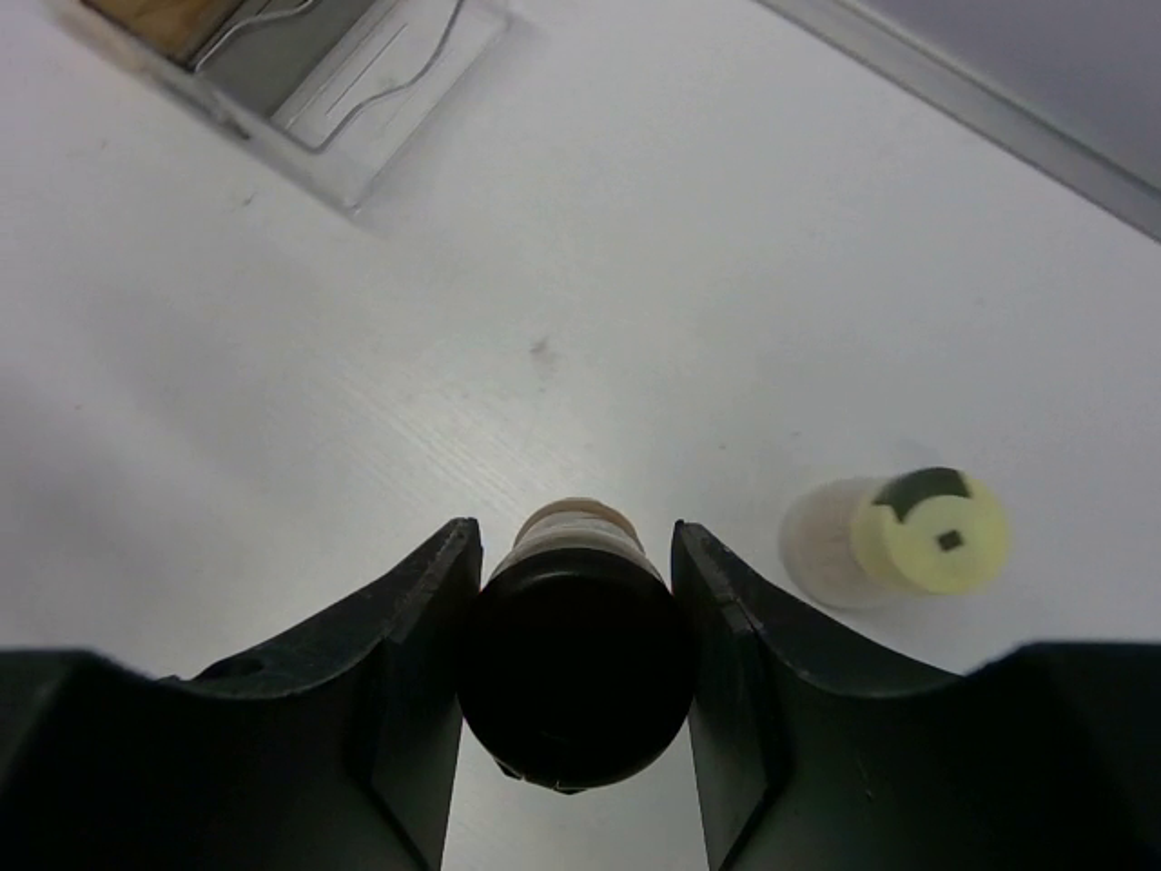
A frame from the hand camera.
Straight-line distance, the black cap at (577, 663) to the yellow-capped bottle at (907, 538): 7 inches.
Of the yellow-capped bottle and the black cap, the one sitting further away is the yellow-capped bottle.
